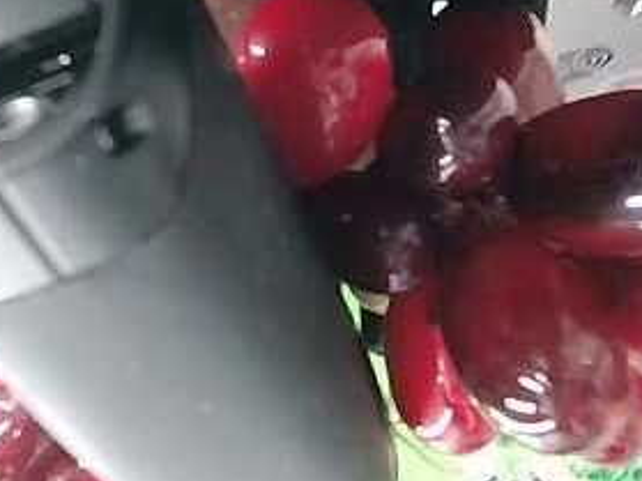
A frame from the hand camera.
Tell me the distance from the viewpoint to point (410, 272). Answer in cm.

10.6 centimeters.

Which is at a greater distance from the camera, point (445, 390) or point (224, 477)?

Point (445, 390).

Depth check: is point (321, 459) in front of point (42, 51) from the camera's point of view?

No.

How far off is point (304, 70) from whoever took this picture? Answer in cm.

9.1 centimeters.

Say the depth of point (346, 125). Answer in cm.

9.5 centimeters.

How far from point (42, 51) is point (304, 70)? Answer in cm.

3.8 centimeters.

In three-dimensional space, how far apart are point (224, 477) and point (445, 390)? Answer in cm.

4.0 centimeters.

